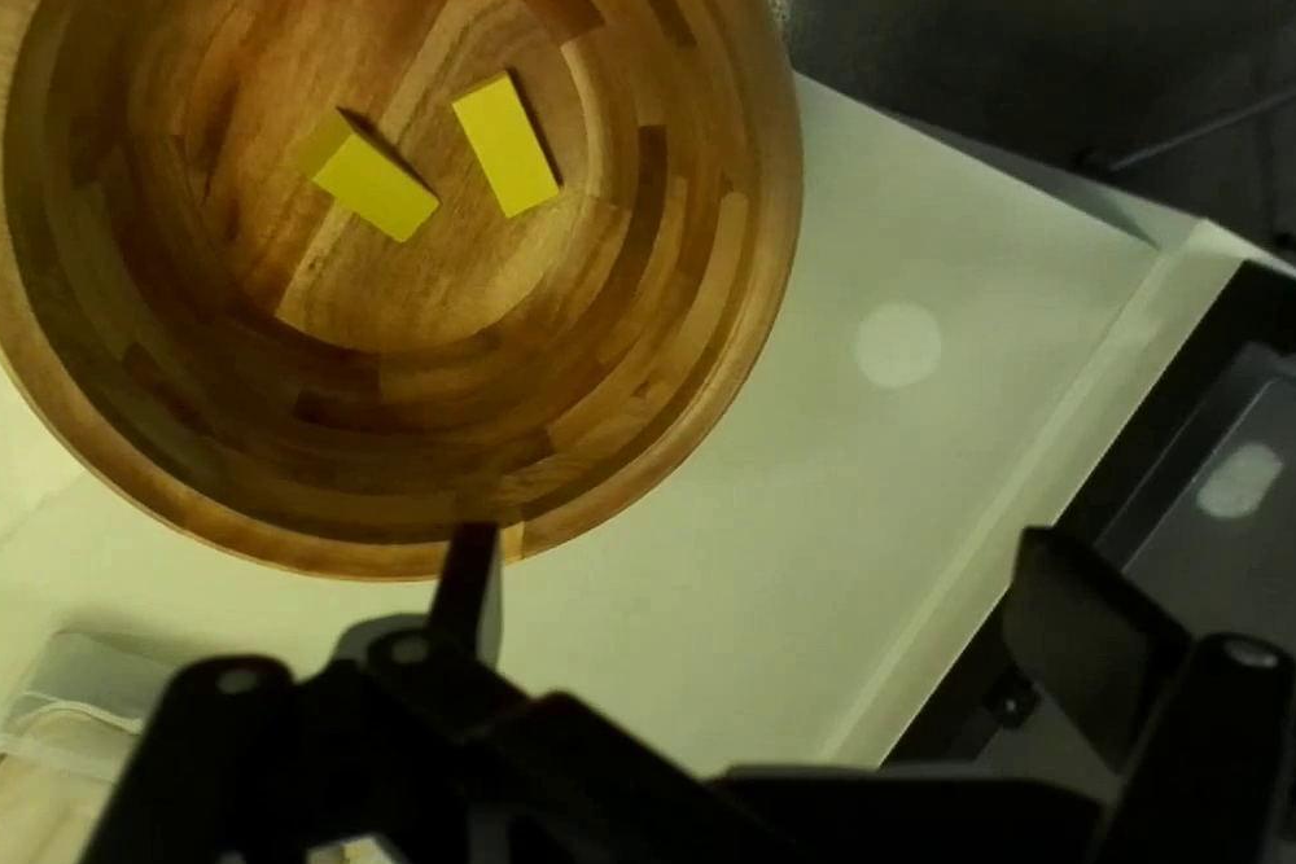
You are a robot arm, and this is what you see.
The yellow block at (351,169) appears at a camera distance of 16.8 inches.
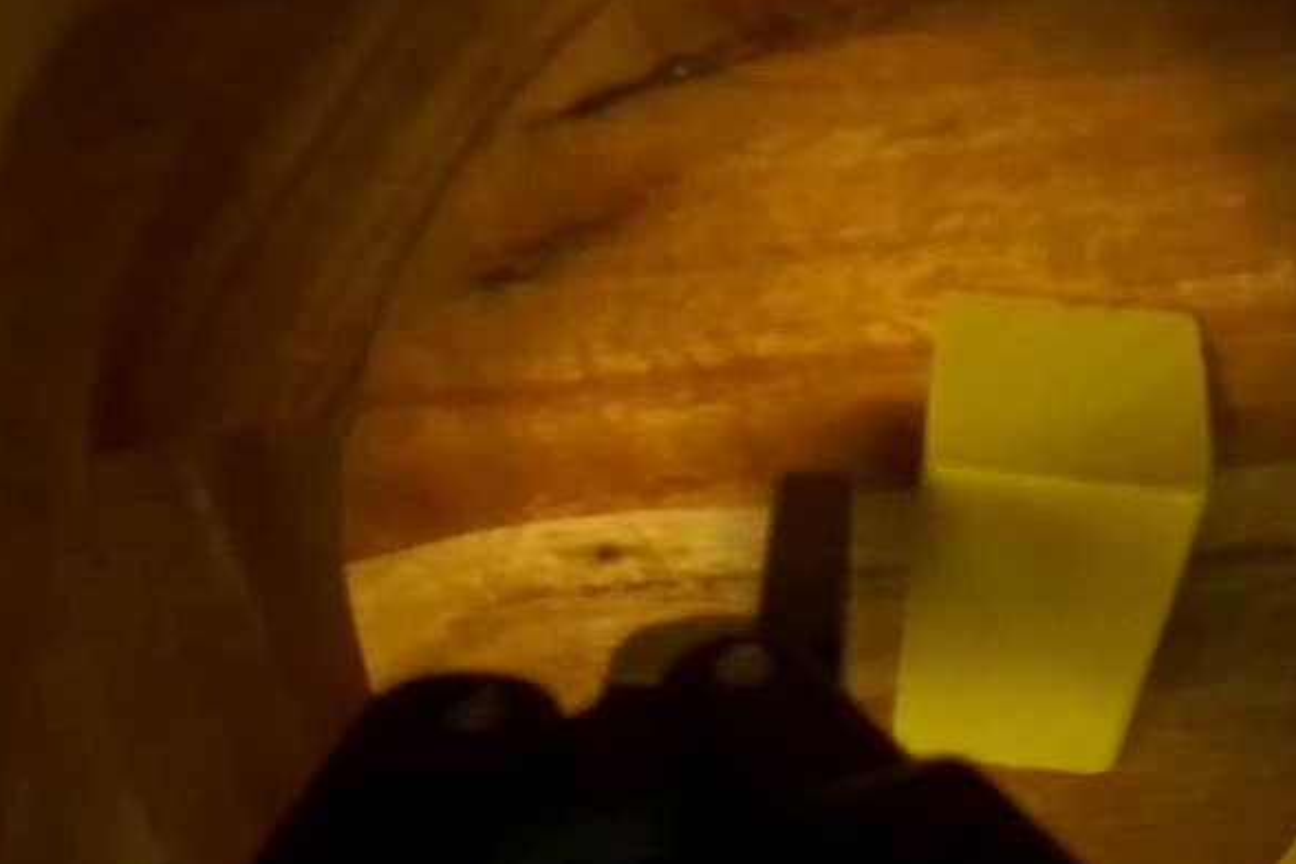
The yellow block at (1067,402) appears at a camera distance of 6.7 inches.
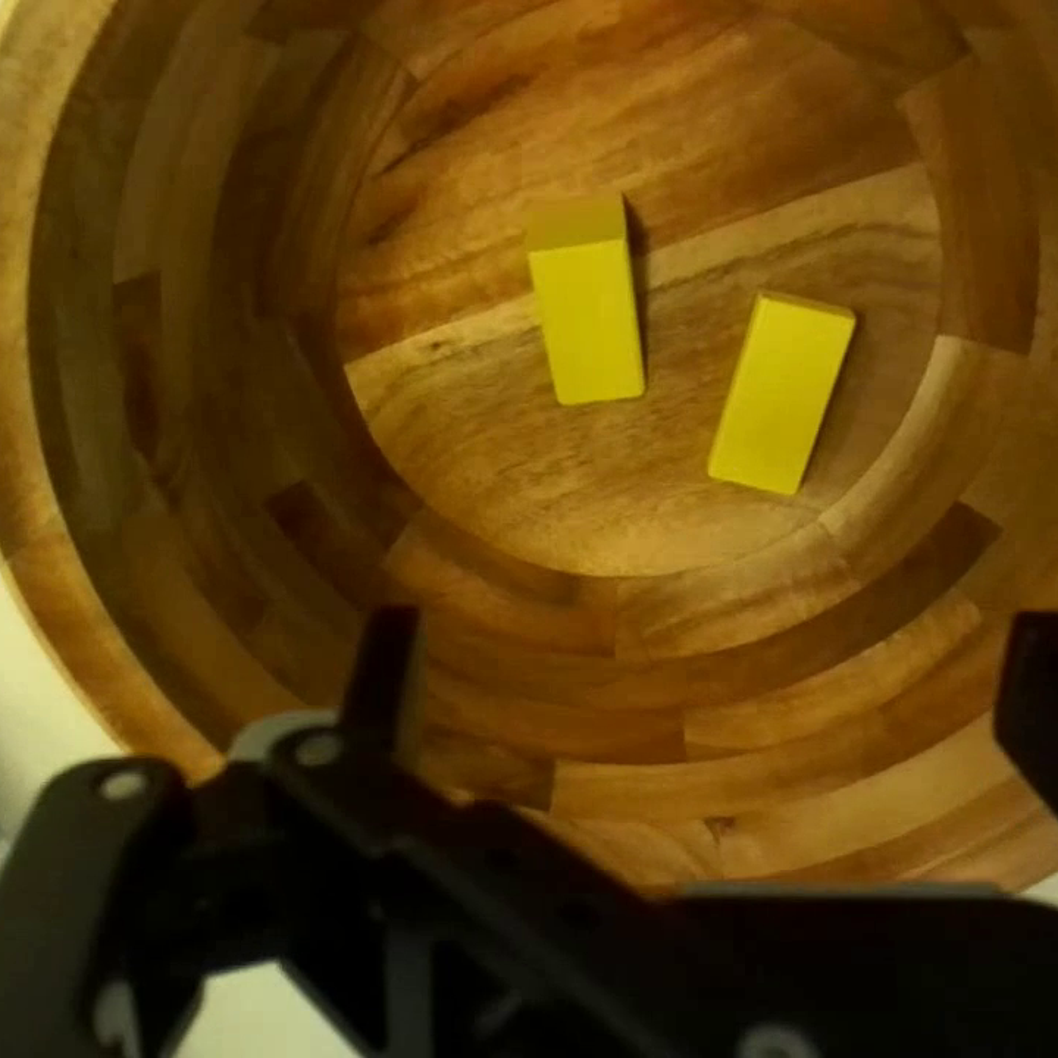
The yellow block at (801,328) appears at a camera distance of 12.8 inches.
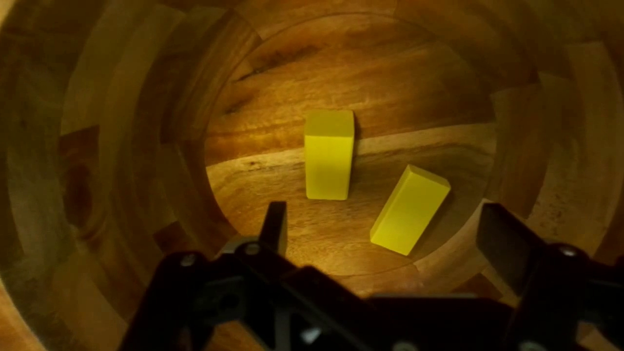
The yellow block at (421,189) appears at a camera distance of 9.0 inches.
